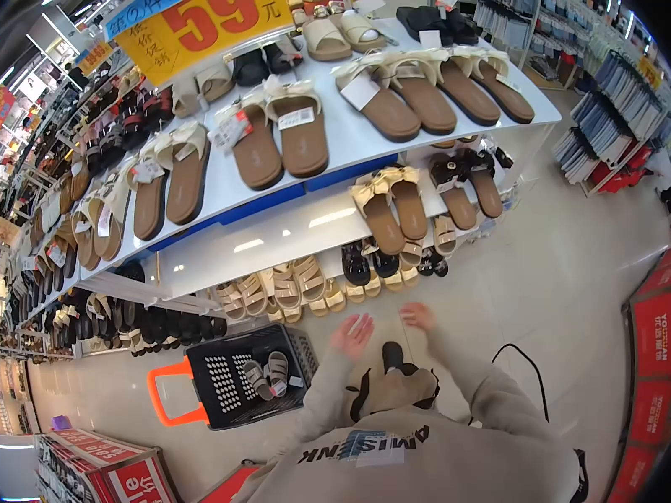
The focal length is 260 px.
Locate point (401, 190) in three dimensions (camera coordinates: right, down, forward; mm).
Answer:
(183, -168, 688)

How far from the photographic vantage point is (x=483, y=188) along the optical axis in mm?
640

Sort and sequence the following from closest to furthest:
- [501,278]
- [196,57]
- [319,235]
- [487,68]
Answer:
1. [196,57]
2. [487,68]
3. [319,235]
4. [501,278]

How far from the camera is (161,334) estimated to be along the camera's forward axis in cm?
95.5

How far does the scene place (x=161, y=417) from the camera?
2.069 feet

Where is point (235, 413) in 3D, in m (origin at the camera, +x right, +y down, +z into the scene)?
(-0.455, 0.751, 0.964)

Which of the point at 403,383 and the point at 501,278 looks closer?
the point at 403,383

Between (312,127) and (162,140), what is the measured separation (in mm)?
291

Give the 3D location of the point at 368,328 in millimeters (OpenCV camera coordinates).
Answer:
(76, 176, 572)

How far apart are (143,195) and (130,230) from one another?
0.08m

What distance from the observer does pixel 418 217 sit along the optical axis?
651 millimetres

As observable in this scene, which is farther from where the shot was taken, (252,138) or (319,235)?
(319,235)

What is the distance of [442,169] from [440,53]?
0.34m

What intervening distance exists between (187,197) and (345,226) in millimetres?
481

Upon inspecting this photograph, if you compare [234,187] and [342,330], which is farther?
[342,330]

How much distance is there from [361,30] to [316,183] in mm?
441

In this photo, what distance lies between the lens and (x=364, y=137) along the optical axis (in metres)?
0.39

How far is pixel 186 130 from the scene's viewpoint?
1.224ft

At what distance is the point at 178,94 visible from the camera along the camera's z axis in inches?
17.84

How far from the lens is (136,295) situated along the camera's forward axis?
0.67 metres

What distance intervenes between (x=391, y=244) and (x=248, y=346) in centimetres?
114.0

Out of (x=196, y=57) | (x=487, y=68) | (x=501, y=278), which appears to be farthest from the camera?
(x=501, y=278)

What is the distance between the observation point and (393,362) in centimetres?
133.4
